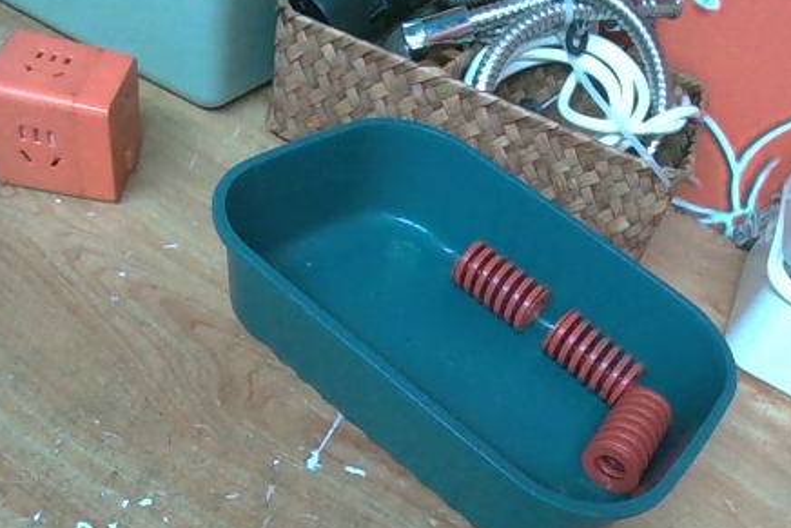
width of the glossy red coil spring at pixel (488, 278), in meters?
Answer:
Something like 0.029 meters.
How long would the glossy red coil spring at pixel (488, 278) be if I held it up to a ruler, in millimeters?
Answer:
54 millimeters or so.
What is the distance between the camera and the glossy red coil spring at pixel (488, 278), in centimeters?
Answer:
Looks like 39.5 centimeters.
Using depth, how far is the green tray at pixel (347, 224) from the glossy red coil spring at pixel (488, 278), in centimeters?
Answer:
They're about 9.0 centimeters apart.
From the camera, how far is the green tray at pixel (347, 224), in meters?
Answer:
Depth: 0.411 meters.
